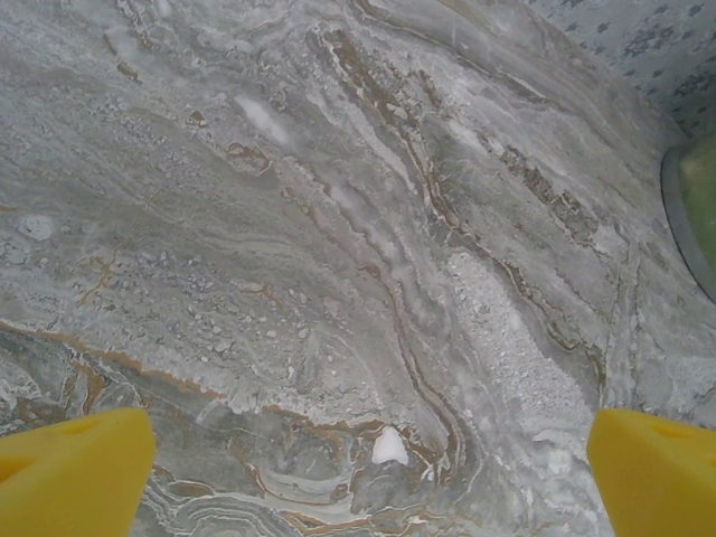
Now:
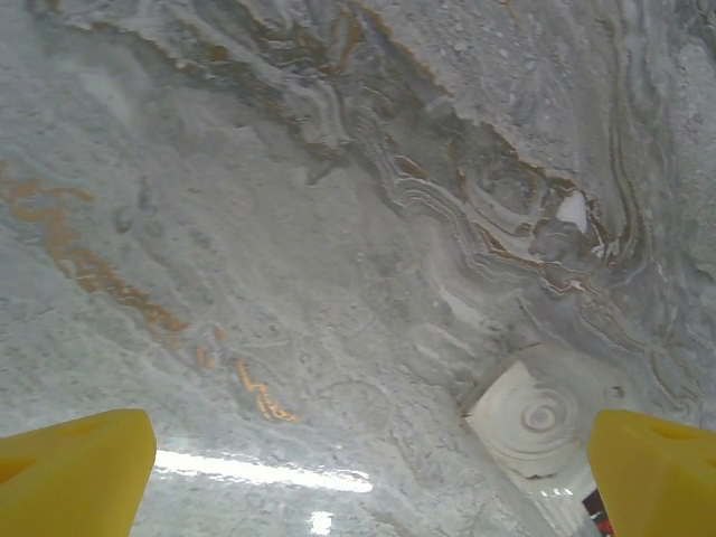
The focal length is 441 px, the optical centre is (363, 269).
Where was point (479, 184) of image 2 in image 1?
[275, 469]
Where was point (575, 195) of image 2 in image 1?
[386, 431]
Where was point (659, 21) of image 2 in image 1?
[419, 248]
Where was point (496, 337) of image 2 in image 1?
out of view
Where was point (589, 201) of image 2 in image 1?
[402, 431]
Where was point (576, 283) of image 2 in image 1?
[415, 518]
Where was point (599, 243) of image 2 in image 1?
[426, 466]
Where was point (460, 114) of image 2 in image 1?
[237, 410]
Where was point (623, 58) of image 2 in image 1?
[396, 289]
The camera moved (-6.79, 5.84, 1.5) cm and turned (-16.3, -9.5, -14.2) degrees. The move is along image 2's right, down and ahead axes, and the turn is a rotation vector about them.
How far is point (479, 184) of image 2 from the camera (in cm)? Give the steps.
Same point in image 1: (275, 469)
Lens distortion: small
Corrected for the turn = (275, 469) rotated by (16.3, 9.5, 14.2) degrees = (326, 314)
Shift in x = 326 - 479 = -153 px
Pixels from centre = 326 - 363 = -37 px
Depth = (focal length * move right - pixels from centre * move ahead) / shift = (441 * (-6.79) - (-37) * 1.5) / (-153) = (-2994.39 - (-55.5)) / (-153) = -2938.89 / (-153) = 19.2 cm
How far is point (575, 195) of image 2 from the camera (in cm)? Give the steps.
Same point in image 1: (386, 431)
Lens distortion: small
Corrected for the turn = (386, 431) rotated by (16.3, 9.5, 14.2) degrees = (433, 311)
Shift in x = 433 - 575 = -142 px
Pixels from centre = 433 - 363 = 70 px
Depth = (focal length * move right - pixels from centre * move ahead) / shift = (441 * (-6.79) - 70 * 1.5) / (-142) = (-2994.39 - 105) / (-142) = -3099.39 / (-142) = 21.8 cm
